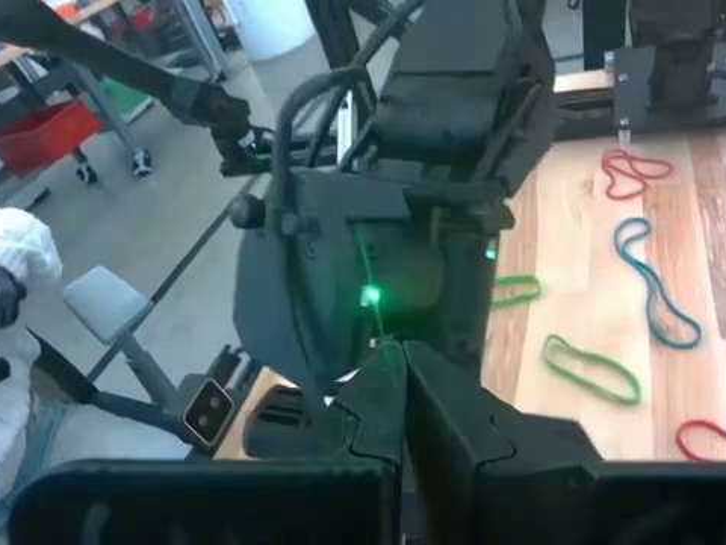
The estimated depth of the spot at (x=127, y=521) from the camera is 1.4 inches.
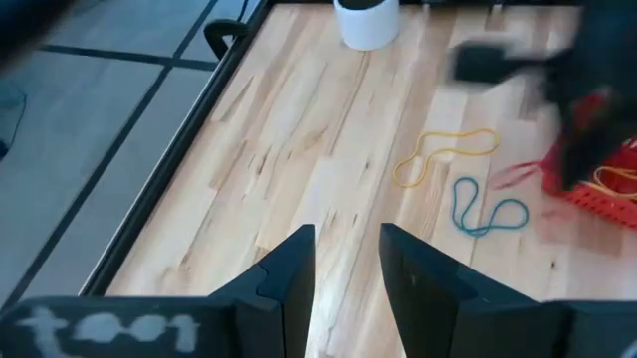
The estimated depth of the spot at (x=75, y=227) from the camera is 67.8 inches.
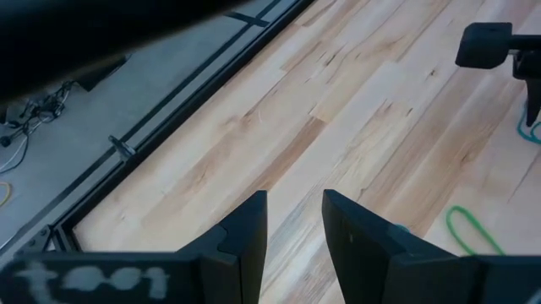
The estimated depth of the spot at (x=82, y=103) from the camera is 94.5 inches.
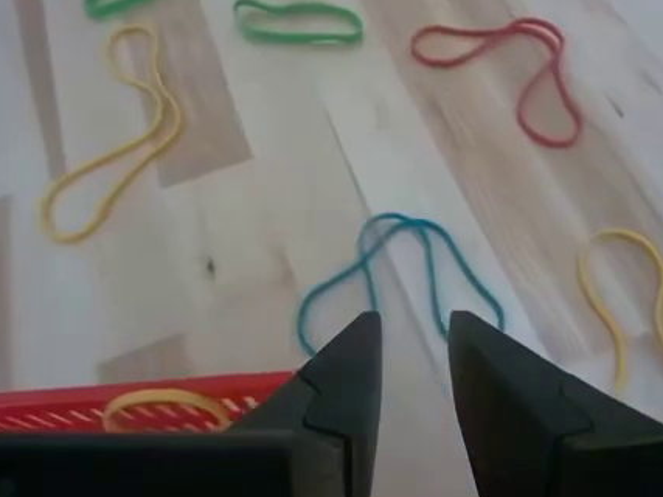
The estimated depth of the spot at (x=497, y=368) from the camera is 3.0 inches.
